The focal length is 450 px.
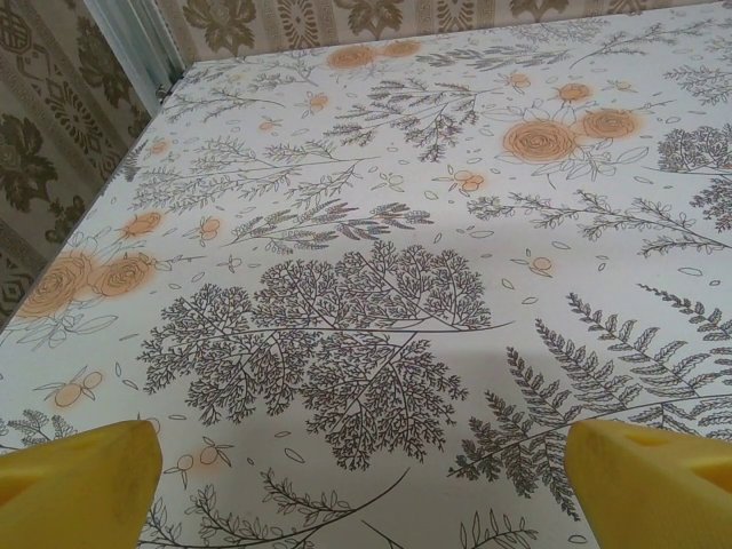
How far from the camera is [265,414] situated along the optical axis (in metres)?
0.174

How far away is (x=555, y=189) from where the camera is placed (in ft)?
0.746

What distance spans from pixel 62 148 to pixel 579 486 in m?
0.406

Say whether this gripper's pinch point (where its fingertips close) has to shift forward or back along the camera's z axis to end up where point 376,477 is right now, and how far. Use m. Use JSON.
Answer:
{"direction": "forward", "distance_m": 0.059}

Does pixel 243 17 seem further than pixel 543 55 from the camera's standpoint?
Yes

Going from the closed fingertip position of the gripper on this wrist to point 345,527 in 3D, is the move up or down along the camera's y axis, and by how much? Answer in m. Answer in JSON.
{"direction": "down", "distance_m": 0.048}

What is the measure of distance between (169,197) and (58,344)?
0.106m

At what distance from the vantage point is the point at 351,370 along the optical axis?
18.0 centimetres

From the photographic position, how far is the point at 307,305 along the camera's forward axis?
0.205 meters

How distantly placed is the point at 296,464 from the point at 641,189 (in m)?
0.204

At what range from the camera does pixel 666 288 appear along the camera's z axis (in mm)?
181

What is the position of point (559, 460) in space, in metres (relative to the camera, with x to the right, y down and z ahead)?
(0.063, 0.062, 0.147)

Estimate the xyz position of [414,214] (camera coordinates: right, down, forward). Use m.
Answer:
(0.023, -0.032, 0.232)

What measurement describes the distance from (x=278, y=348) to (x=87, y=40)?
350 millimetres

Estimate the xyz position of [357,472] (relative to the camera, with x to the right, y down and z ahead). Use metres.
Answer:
(-0.004, 0.069, 0.155)

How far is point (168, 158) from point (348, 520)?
26.3 centimetres

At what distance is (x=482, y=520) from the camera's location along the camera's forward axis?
0.139 metres

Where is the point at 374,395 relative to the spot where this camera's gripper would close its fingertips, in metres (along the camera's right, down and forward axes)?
(0.000, 0.012, 0.078)

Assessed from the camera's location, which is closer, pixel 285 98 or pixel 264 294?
pixel 264 294

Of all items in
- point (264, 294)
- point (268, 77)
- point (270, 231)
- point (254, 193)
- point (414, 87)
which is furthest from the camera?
point (268, 77)

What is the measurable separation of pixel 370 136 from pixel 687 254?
0.183m

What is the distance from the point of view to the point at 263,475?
0.522 feet

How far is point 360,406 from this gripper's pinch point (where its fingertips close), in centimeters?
7.8

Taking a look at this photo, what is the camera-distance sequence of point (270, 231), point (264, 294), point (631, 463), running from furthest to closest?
point (270, 231) → point (264, 294) → point (631, 463)

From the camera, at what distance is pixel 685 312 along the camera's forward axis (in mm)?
173

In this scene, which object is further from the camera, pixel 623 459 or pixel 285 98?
pixel 285 98

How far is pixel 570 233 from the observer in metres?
0.208
